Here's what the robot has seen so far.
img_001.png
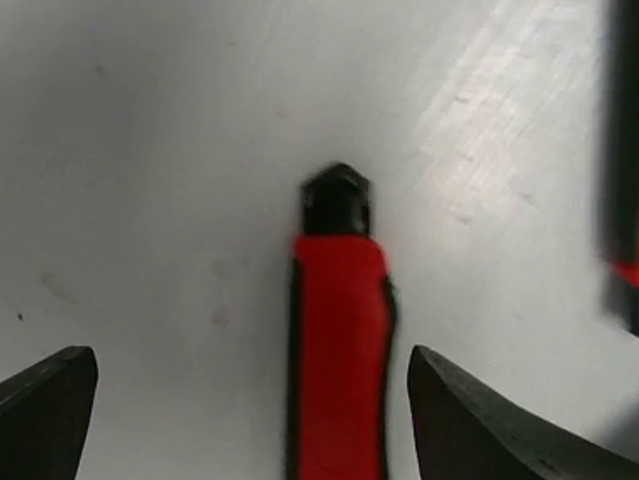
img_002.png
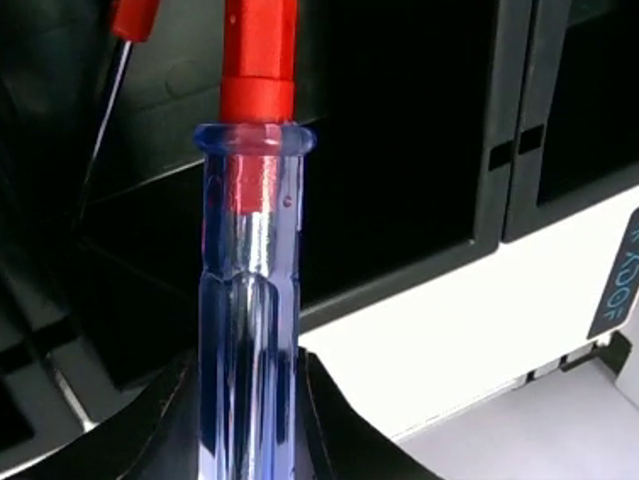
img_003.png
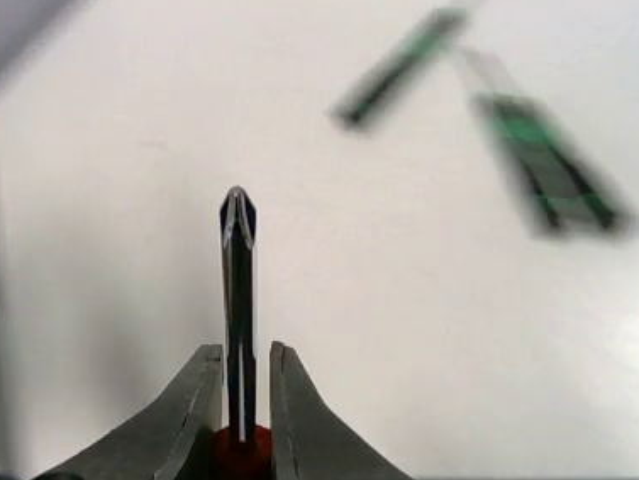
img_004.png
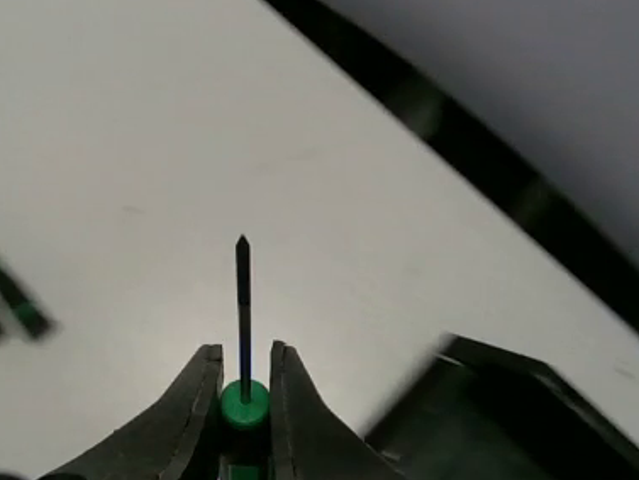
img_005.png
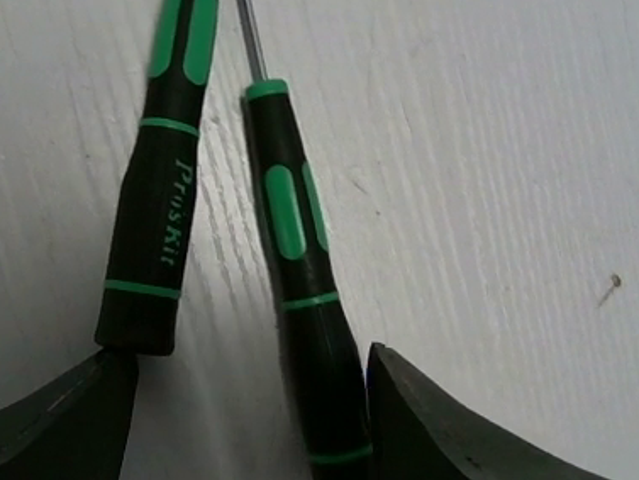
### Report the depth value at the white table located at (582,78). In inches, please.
~7 in.

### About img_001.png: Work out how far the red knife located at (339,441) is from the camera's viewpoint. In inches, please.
~8 in.

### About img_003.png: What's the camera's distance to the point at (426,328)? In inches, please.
~15 in.

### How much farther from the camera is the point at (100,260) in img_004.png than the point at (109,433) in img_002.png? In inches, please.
12 in.

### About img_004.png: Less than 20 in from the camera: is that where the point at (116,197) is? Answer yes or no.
Yes.

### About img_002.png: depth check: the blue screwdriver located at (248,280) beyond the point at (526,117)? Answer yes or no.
No.

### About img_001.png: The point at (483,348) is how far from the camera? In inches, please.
~8 in.

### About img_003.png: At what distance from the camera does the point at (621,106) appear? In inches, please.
~14 in.

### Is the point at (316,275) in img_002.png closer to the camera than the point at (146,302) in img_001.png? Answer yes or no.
Yes.

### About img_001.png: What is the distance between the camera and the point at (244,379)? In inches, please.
~8 in.

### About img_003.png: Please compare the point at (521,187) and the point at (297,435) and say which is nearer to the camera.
The point at (297,435).

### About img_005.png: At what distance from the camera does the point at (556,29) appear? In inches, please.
~7 in.

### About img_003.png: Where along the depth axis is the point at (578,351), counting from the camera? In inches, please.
~13 in.

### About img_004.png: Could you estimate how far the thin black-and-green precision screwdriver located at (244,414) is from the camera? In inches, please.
~5 in.

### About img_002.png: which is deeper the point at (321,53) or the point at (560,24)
The point at (321,53).

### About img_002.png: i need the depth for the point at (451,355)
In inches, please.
~15 in.

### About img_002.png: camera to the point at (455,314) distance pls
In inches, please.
~14 in.

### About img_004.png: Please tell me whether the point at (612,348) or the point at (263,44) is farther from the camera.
The point at (263,44).

